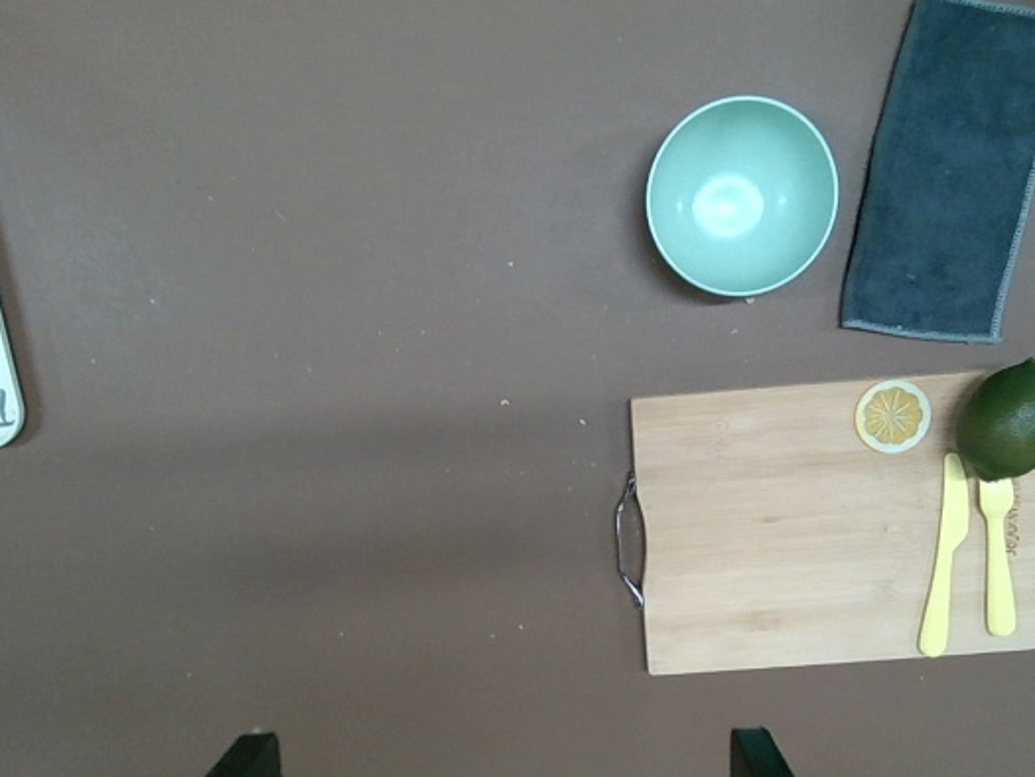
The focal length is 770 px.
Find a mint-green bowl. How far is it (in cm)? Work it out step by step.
Location: (744, 176)
Opposite edges: (742, 97), (742, 294)
Apparent span = 294 - 97 = 197 px
Real span ≈ 13.5 cm
Distance = focal length × real span / apparent span = 770 × 13.5 / 197 = 52.8 cm
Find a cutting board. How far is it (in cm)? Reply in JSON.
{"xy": [793, 535], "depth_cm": 62.1}
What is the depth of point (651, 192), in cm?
53.6
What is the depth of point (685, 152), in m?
0.55
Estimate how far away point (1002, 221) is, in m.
0.57
